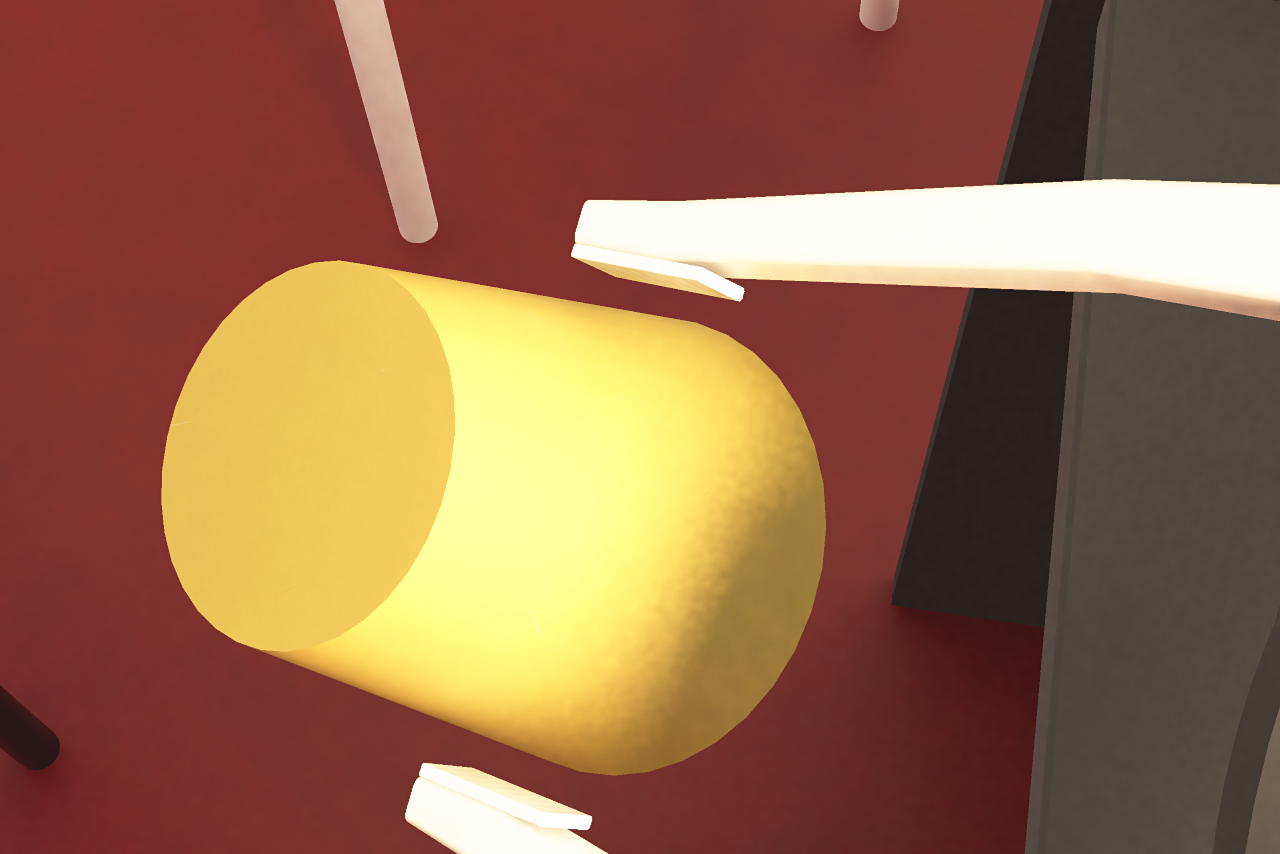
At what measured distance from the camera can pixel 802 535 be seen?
0.998 ft

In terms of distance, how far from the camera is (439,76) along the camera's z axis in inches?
58.03

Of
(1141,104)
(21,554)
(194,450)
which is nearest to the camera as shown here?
(194,450)

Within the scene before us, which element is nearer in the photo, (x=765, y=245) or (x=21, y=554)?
(x=765, y=245)

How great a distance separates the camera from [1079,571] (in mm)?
530

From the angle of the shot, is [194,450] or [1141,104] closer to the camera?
[194,450]

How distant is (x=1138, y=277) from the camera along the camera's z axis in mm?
240

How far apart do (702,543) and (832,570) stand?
1.03 m

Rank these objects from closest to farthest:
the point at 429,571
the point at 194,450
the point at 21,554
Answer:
the point at 429,571 < the point at 194,450 < the point at 21,554

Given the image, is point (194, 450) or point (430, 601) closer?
point (430, 601)

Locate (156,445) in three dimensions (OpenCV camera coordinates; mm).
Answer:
(-331, 13, 1359)

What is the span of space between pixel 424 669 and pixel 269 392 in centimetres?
4.4

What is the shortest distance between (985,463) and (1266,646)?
34.47 inches

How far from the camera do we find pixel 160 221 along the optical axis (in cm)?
143.0

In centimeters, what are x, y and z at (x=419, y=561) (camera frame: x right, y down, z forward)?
(-2.8, 1.7, 25.3)

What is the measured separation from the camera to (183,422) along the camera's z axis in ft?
0.93

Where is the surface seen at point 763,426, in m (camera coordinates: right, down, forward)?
(0.019, 0.000, 0.305)

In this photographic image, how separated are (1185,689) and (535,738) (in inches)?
10.56

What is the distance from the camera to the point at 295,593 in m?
0.26

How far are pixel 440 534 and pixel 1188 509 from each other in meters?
0.33

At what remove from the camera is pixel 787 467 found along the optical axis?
0.30 m

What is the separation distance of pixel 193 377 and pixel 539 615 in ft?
0.20

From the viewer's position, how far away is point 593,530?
272mm
